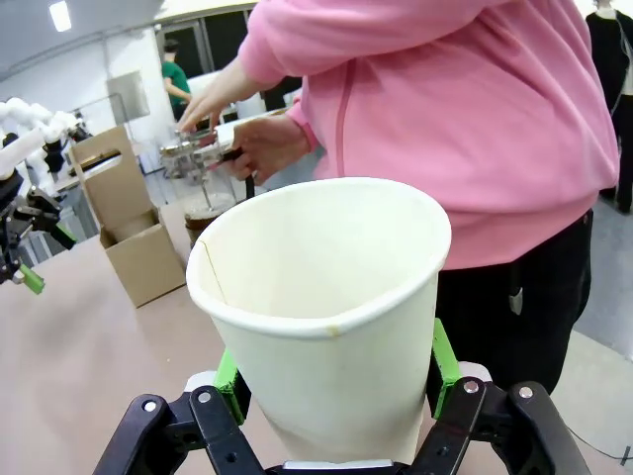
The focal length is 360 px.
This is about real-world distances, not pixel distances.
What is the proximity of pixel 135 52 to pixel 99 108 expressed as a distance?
1100mm

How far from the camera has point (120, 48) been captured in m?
4.687

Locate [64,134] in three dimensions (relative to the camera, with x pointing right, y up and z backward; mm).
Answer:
(-1449, 637, -1644)

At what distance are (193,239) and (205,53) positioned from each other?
19.494 ft

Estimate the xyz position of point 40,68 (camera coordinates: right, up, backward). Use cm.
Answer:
(-436.8, 277.8, -395.1)

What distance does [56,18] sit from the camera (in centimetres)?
274.1

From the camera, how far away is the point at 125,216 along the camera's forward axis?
465 millimetres

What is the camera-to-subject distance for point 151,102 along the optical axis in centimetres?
532.3

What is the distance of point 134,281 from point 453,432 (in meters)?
0.440

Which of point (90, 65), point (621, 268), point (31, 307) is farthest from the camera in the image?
point (90, 65)

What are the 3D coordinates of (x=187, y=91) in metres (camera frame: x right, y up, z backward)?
(-1.492, 1.768, -3.724)

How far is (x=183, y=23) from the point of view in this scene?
4.979m

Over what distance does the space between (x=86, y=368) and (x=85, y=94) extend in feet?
19.849

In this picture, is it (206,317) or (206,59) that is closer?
(206,317)

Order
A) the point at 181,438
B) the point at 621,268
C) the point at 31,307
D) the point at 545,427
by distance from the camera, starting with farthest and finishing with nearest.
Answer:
the point at 621,268 → the point at 31,307 → the point at 181,438 → the point at 545,427

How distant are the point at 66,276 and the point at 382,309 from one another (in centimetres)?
68.8

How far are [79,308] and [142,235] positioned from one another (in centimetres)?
18.2

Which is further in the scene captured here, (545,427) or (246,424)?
(246,424)

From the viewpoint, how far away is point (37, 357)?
0.358m

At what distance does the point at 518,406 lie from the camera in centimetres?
8.0

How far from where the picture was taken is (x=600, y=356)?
1.083 meters

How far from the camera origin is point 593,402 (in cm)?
93.1

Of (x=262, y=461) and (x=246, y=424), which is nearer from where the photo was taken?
(x=262, y=461)
